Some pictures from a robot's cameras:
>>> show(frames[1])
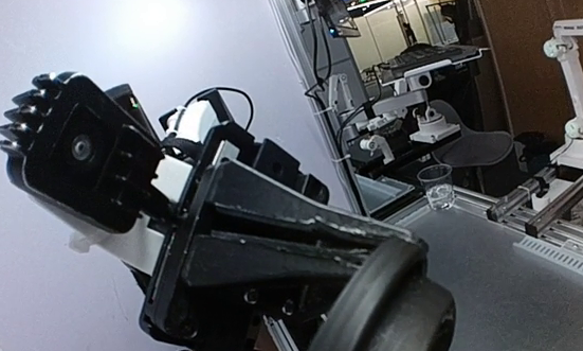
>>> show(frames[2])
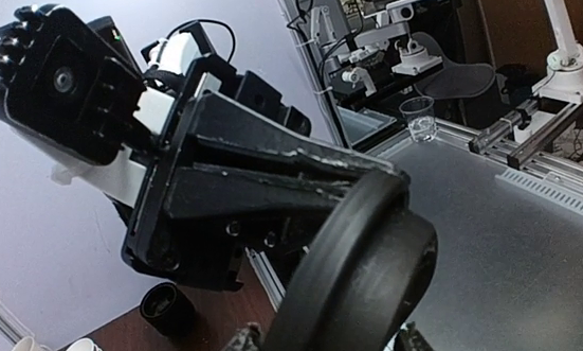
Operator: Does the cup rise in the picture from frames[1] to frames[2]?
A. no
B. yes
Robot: B
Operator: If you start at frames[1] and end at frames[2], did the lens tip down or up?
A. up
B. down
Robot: B
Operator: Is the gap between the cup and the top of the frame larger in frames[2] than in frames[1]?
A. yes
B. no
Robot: B
